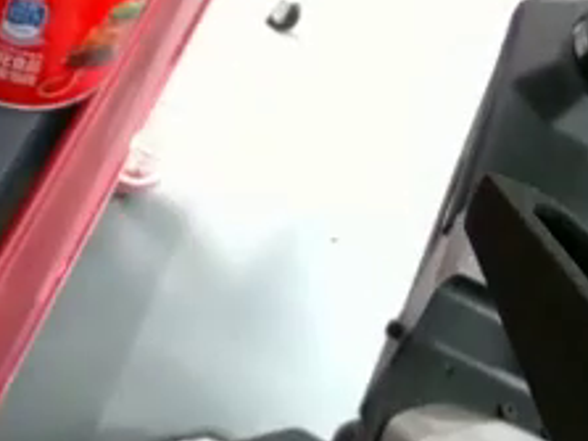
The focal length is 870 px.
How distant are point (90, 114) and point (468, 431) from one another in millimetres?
299

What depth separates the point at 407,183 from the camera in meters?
1.726

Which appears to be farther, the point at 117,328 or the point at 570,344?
the point at 117,328

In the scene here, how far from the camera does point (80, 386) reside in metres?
1.198

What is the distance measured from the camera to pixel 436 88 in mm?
1867

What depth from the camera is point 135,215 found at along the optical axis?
135.5cm

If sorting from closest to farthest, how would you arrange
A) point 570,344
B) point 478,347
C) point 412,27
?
point 570,344, point 478,347, point 412,27

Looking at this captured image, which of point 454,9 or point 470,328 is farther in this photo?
point 454,9

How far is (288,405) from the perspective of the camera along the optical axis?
1.400 metres

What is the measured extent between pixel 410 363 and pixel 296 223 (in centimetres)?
104.2

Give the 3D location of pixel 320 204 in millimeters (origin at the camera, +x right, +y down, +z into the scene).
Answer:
(38, -26, 1592)

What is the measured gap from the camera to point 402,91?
5.959 ft

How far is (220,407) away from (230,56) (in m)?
0.645

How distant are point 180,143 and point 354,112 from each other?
404mm

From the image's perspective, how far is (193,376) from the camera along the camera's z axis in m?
1.317

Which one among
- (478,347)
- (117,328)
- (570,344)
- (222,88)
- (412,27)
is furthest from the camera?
(412,27)

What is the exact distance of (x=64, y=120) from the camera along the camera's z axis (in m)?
0.257

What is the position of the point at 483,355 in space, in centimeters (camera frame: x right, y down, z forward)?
(10.0, 7.6, 52.0)

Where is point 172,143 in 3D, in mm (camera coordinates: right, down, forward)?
(-205, -127, 1453)

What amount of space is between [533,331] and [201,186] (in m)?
1.350

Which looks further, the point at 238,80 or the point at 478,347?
the point at 238,80

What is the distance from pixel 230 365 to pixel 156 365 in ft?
0.425

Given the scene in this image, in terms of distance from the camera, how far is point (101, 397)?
121.3 cm
